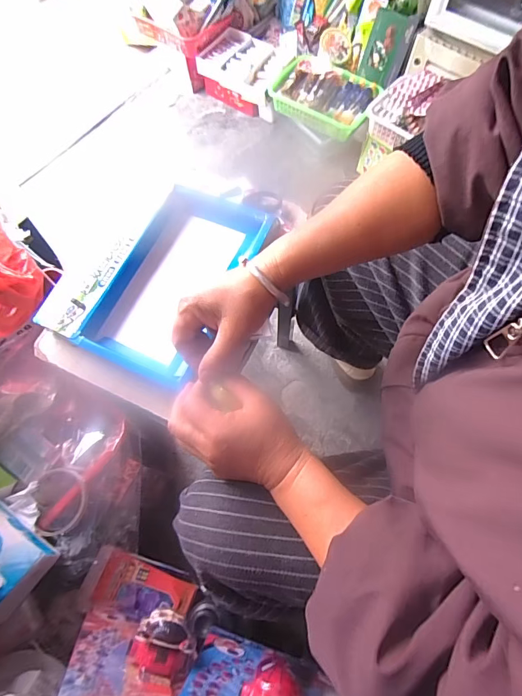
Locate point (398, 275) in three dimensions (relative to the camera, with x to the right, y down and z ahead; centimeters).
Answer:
(17.0, -9.0, 48.9)

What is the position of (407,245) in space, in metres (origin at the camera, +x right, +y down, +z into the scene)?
(0.131, -0.091, 0.351)

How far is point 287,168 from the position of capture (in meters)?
1.150

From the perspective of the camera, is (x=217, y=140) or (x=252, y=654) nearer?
(x=252, y=654)

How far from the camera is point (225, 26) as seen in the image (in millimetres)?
1122

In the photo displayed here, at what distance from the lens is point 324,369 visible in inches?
35.83

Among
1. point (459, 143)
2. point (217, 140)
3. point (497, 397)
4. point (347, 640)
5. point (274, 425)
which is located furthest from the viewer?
point (217, 140)

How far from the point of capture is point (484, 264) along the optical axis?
0.211 meters

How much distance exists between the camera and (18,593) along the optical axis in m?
0.442

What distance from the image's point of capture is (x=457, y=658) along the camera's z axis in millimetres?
218

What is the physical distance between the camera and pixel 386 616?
249 millimetres

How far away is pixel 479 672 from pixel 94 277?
1.528 ft

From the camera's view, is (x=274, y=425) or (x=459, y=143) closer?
(x=459, y=143)

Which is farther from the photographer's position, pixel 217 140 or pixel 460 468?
pixel 217 140

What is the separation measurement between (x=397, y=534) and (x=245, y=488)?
0.141 metres

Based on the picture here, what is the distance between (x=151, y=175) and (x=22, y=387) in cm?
115.3

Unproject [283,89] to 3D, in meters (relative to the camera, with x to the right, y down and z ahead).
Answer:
(0.060, -0.699, 1.065)

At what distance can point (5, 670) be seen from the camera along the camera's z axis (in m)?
0.418

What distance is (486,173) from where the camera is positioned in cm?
27.0

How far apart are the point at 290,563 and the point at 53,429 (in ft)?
1.296

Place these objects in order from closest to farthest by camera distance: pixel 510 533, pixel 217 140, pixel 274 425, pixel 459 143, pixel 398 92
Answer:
pixel 510 533
pixel 459 143
pixel 274 425
pixel 398 92
pixel 217 140

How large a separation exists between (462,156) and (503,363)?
6.18 inches

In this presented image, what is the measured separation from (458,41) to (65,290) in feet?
3.422
